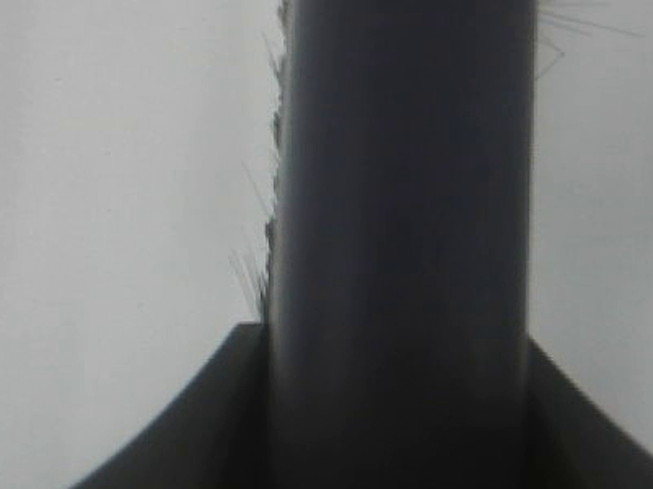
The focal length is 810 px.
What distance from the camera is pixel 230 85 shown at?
0.269 metres

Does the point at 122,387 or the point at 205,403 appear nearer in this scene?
the point at 205,403

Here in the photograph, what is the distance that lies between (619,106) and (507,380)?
0.222 metres

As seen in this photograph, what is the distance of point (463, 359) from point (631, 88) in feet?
0.763

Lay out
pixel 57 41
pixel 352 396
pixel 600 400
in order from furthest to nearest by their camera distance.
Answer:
pixel 600 400, pixel 57 41, pixel 352 396

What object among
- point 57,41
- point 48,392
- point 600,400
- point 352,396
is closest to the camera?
point 352,396

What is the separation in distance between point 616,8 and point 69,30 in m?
0.187

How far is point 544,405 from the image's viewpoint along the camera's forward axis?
9.2cm

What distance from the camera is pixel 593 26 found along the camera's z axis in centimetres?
28.2

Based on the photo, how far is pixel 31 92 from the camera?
26.1 centimetres

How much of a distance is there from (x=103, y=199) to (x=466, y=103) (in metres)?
0.203

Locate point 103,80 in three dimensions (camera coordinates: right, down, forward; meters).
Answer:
(-0.072, -0.053, 0.263)

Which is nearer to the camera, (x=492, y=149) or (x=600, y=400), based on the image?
(x=492, y=149)

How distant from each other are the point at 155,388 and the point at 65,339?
3.3 centimetres

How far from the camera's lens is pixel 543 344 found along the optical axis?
0.302 meters

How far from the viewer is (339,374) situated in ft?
0.290

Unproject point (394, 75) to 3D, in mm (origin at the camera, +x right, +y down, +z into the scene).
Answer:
(7, -18, 87)

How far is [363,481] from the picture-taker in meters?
0.087

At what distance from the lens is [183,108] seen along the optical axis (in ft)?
0.880

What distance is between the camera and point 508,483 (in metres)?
0.090

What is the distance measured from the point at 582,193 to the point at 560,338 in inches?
2.14

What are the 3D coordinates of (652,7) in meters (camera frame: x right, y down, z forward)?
(0.118, -0.085, 0.284)

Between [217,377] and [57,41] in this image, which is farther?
[57,41]
